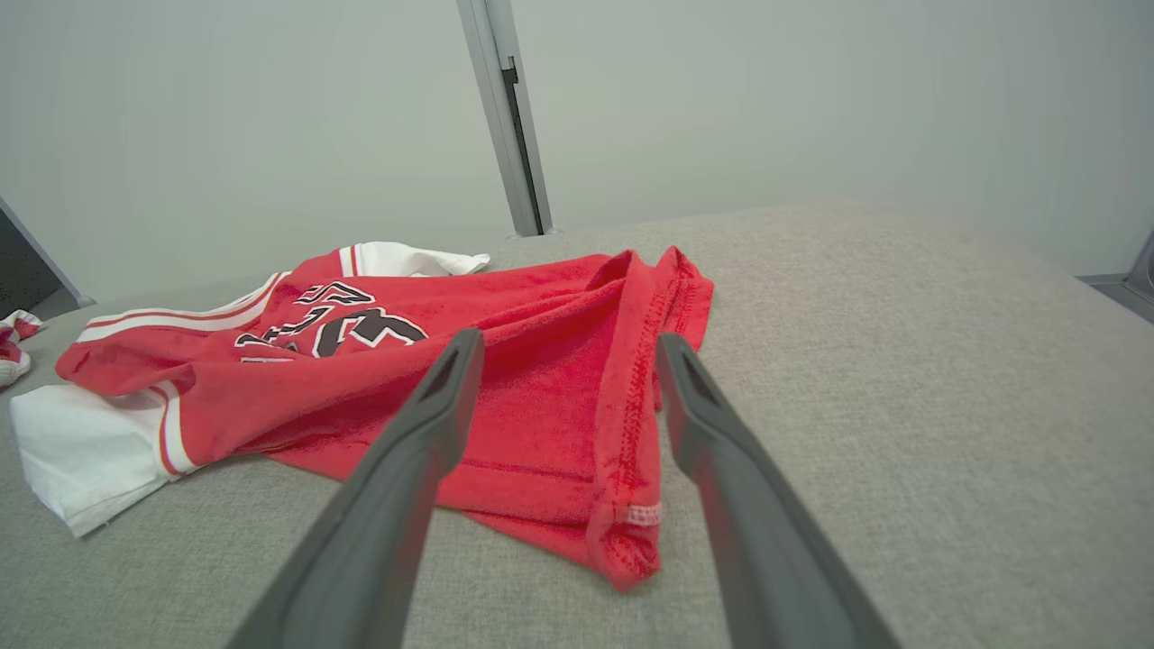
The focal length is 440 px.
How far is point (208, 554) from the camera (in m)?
0.19
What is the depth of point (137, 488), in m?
0.22
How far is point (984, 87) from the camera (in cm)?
56.2
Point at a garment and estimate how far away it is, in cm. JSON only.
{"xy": [278, 375], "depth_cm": 21.2}
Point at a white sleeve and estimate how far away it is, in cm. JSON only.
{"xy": [379, 258], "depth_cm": 35.7}
